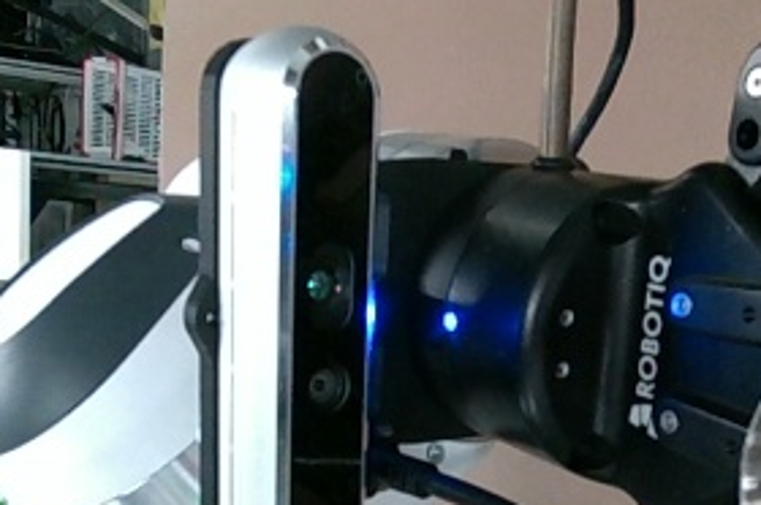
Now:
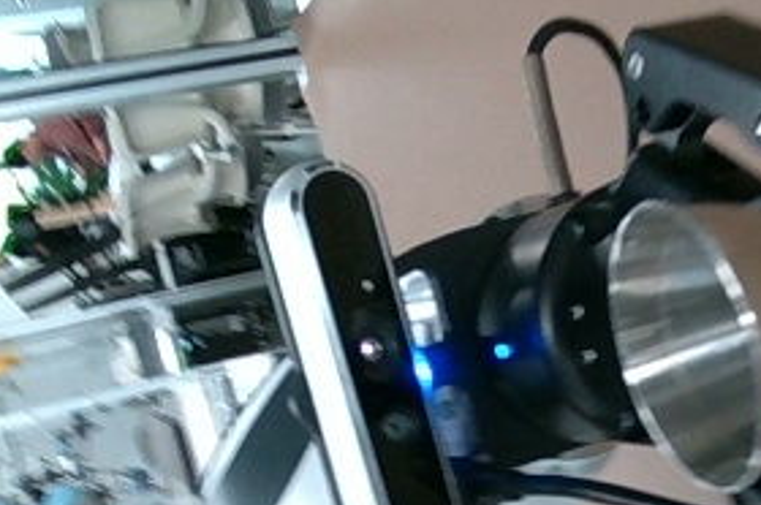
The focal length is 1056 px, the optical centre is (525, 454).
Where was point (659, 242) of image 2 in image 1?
moved
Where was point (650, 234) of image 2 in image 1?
moved
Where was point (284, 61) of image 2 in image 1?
out of view
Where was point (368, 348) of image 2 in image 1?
moved
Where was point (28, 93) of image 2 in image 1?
out of view
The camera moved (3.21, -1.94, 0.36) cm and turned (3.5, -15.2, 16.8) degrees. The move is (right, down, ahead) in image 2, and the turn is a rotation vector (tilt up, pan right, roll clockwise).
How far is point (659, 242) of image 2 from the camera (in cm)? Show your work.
In image 1: it moved, so can't triangulate
Depth by eye: about 20.9 cm
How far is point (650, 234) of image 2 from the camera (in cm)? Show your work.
In image 1: it moved, so can't triangulate
Depth by eye: about 21.0 cm
